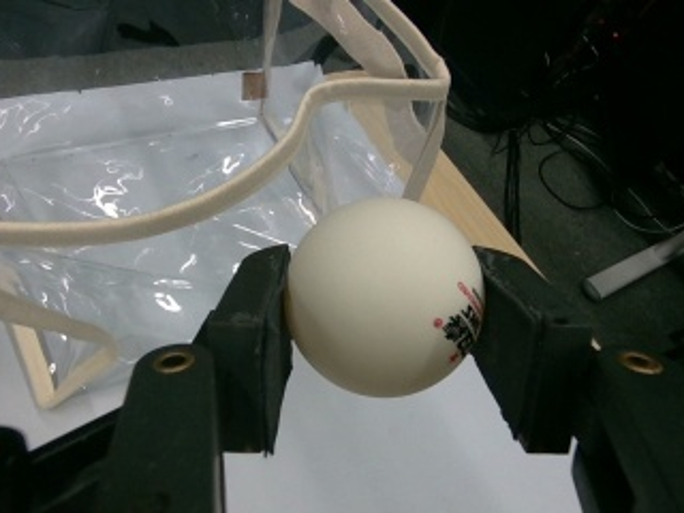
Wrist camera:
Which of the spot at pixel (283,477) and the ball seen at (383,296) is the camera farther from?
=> the spot at pixel (283,477)
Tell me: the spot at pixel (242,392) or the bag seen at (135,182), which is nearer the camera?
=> the spot at pixel (242,392)
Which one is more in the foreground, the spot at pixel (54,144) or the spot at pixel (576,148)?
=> the spot at pixel (54,144)
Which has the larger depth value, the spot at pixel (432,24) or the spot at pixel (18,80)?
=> the spot at pixel (432,24)
